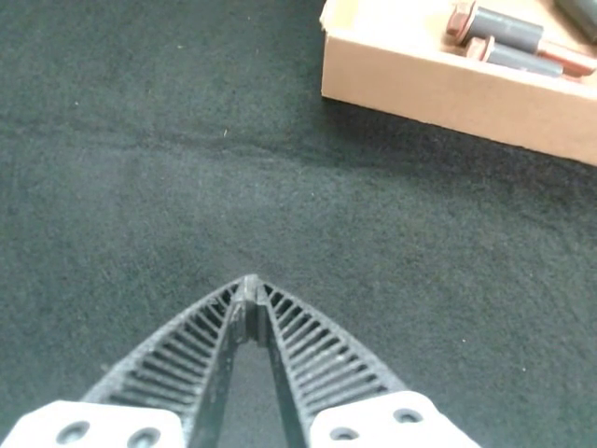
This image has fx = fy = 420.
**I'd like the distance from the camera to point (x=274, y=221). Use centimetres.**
Roughly 17.8 centimetres

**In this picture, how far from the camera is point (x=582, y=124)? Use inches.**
Roughly 6.8 inches

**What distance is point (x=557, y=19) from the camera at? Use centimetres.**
Roughly 22.5 centimetres

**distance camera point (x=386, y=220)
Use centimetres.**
Roughly 17.9 centimetres

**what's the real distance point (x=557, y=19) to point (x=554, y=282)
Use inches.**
Roughly 5.8 inches

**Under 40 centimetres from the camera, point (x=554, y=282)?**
Yes

